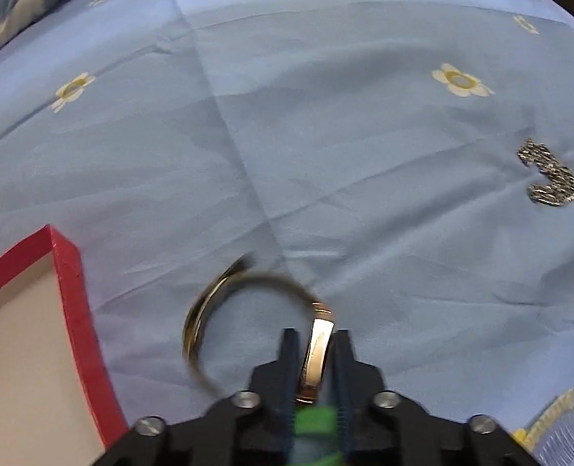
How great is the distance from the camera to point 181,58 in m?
0.216

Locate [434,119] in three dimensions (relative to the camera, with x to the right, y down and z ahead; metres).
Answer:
(0.094, -0.076, 0.181)

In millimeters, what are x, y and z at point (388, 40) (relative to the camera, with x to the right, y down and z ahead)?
(82, -167, 225)

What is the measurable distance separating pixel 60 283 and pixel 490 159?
0.799 ft

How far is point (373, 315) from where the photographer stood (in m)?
0.126

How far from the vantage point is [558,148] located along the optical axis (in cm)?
17.5

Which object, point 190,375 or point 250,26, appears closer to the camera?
point 190,375

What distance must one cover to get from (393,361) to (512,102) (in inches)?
9.05

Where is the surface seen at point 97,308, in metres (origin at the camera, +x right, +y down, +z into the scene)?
(-0.094, 0.034, 0.132)

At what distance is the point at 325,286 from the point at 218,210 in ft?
0.207

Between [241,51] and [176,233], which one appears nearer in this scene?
[176,233]

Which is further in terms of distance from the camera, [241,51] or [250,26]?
[250,26]

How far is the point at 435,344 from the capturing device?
118mm

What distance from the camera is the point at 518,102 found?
19.8 centimetres

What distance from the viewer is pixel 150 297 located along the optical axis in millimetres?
134

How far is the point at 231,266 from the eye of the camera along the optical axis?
0.139 meters

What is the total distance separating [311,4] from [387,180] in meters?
0.231

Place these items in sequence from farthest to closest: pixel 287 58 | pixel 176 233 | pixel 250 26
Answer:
pixel 250 26, pixel 287 58, pixel 176 233

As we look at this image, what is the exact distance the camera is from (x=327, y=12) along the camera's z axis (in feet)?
0.817

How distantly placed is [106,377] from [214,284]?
0.066 m

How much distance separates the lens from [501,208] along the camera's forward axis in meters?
0.150

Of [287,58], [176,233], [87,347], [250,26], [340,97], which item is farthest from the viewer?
[250,26]

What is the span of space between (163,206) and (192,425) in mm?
113
